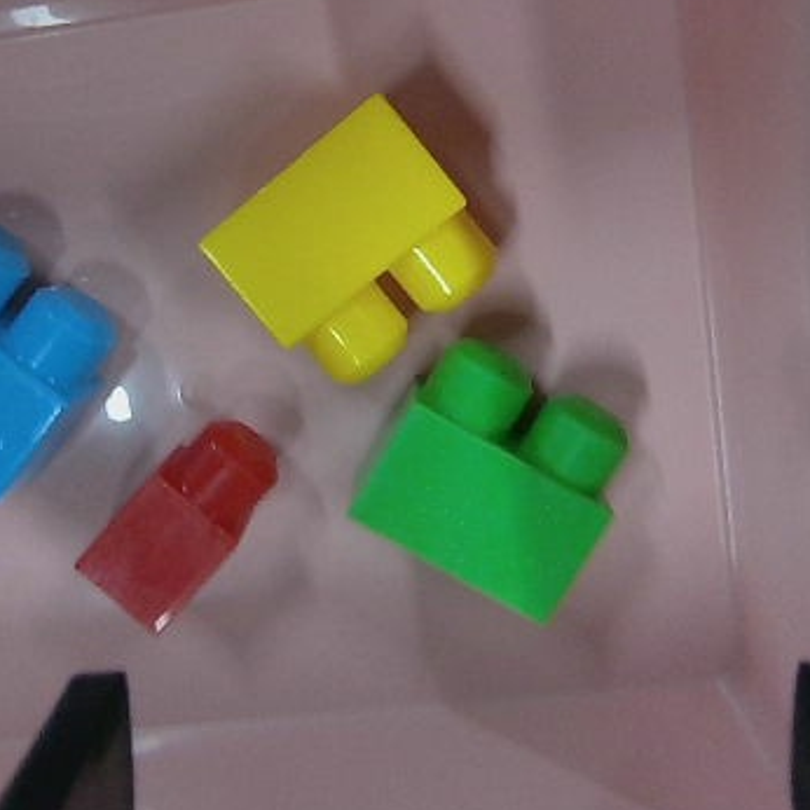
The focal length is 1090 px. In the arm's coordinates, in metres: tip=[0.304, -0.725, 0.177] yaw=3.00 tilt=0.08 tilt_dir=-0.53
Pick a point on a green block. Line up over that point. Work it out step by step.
Green block: at (492, 499)
Spot straight below the gripper: (456, 475)
Offset right in the image: about 0.009 m
Offset up in the image: about -0.007 m
Image right, in the arm's axes = (cos(yaw), sin(yaw)) = (cos(3.00), sin(3.00)) = (-0.990, 0.141)
Image up, in the arm's axes = (-sin(yaw), cos(yaw)) = (-0.141, -0.990)
Move = offset right * image right + offset up * image up = 0.009 * (-0.990, 0.141) + (-0.007) * (-0.141, -0.990) = (-0.008, 0.008) m
Goal = tip + move = (0.304, -0.725) + (-0.008, 0.008) = (0.296, -0.717) m
Distance to move = sqrt((-0.008)^2 + 0.008^2) = 0.011 m
Already lined up (within 0.02 m)? 0.011 < 0.02, so yes
